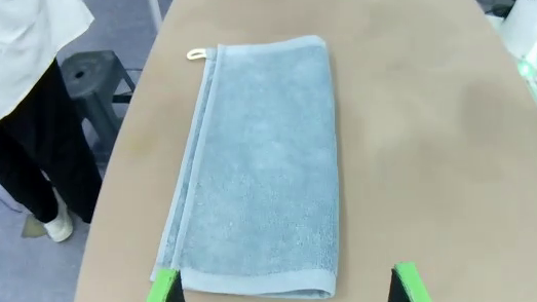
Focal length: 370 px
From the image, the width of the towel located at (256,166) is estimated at 6.9 inches.
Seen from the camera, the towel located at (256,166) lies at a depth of 16.1 inches.
